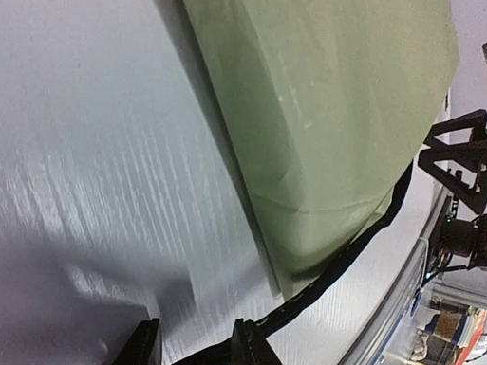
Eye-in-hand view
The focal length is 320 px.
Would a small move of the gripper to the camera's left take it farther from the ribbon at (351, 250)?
yes
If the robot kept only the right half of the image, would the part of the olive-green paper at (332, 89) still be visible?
yes
